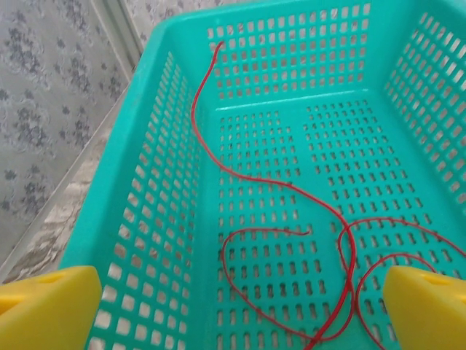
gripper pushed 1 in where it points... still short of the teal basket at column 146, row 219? yes
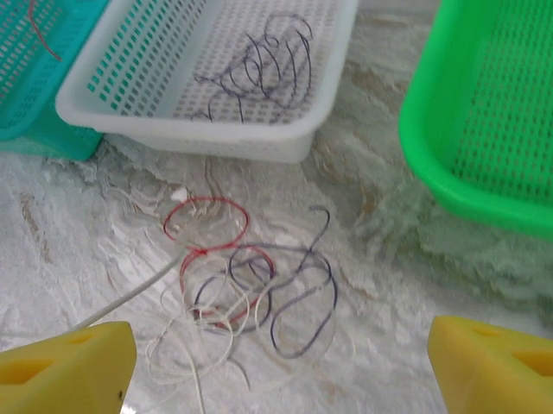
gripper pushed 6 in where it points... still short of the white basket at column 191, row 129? yes
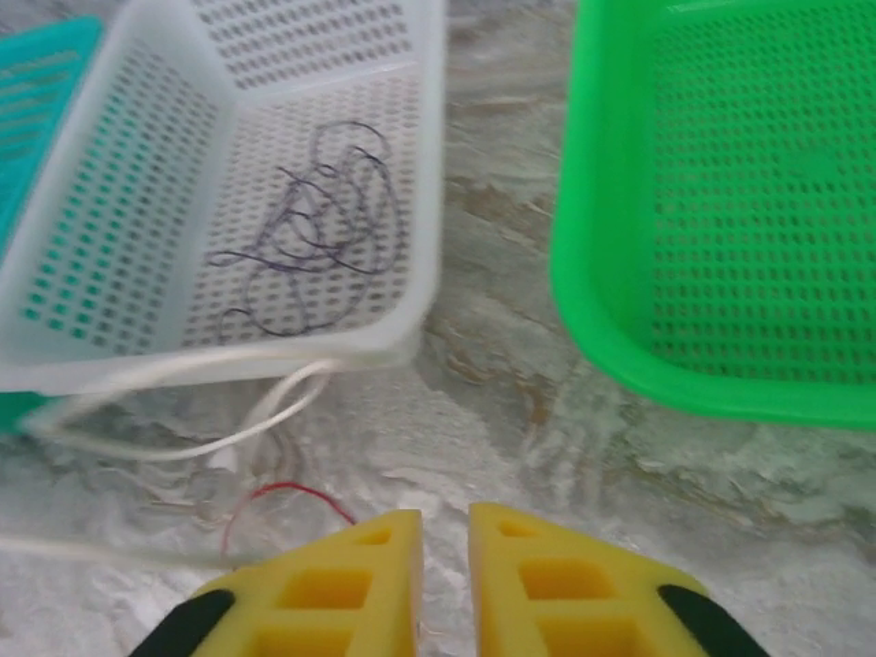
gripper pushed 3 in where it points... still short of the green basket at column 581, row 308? yes
